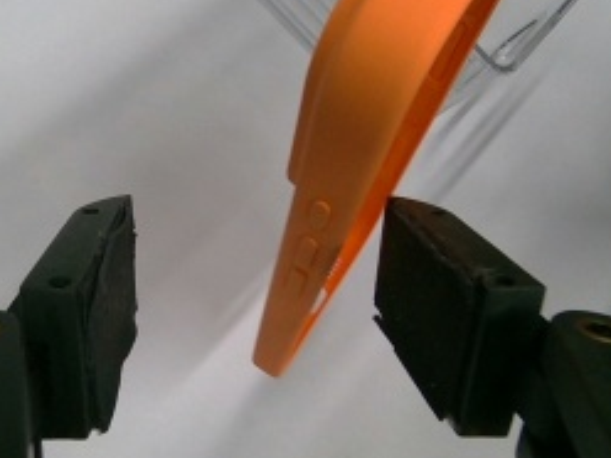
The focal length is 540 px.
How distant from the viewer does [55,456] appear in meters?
0.192

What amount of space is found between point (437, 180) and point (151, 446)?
0.199 meters

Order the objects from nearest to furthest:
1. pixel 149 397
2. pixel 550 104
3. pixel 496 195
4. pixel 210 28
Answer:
pixel 149 397 → pixel 210 28 → pixel 496 195 → pixel 550 104

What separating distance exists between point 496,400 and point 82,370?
0.061m

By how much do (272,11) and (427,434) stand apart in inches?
8.98

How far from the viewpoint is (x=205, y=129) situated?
10.03 inches

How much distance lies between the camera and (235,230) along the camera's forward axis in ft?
0.813

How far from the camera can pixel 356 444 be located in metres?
0.246

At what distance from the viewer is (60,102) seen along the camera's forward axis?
0.228m

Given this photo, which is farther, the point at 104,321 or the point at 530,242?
the point at 530,242

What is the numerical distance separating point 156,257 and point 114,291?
0.470ft

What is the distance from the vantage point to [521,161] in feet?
1.095

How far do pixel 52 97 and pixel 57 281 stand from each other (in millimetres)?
184

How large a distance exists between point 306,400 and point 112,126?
6.00 inches

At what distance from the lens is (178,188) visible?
0.792 feet

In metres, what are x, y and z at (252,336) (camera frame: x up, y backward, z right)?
(-0.048, -0.238, -0.024)

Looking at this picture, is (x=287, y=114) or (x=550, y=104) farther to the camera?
(x=550, y=104)

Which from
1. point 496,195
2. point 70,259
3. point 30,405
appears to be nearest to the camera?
point 30,405

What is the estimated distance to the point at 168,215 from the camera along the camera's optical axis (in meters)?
0.236

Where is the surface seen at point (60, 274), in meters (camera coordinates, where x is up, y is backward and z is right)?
(-0.007, -0.075, -0.036)

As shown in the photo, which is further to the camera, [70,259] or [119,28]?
[119,28]

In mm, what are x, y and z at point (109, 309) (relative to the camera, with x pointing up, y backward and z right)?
(-13, -85, -33)

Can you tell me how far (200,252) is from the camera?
0.238 meters
